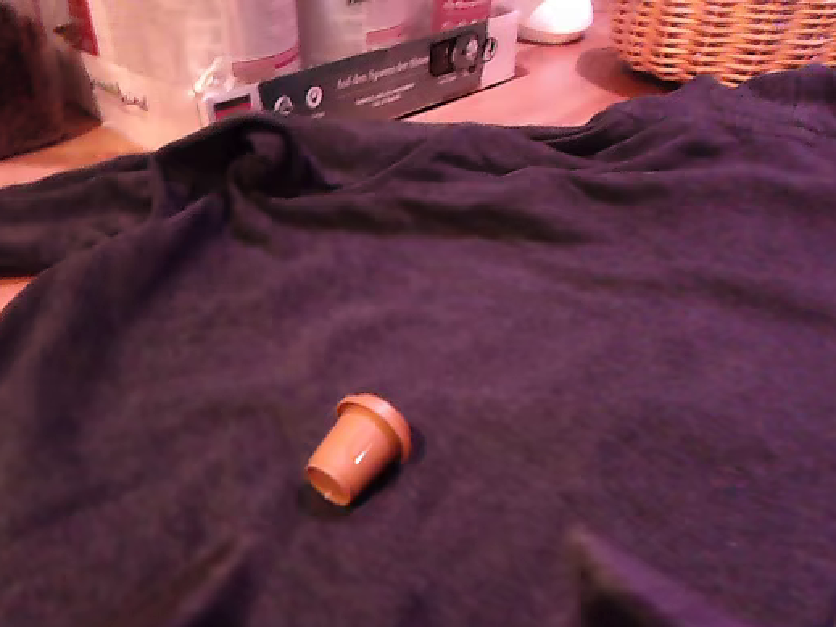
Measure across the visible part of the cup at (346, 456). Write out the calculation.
Actual size ≈ 3.8 cm
Edges: (315, 488), (394, 409)
Size in pixels = √((394 - 315)² + (488 - 409)²) = 112 px
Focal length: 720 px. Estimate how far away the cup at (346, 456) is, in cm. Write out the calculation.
Depth = focal length · actual size / size in pixels = 720 · 3.8 / 112 = 24.4 cm
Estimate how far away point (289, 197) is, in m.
0.403
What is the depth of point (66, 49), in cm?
51.0
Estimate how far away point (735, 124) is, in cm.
41.3
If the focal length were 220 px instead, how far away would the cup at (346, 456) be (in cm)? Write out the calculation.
Depth = focal length · actual size / size in pixels = 220 · 3.8 / 112 = 7.5 cm
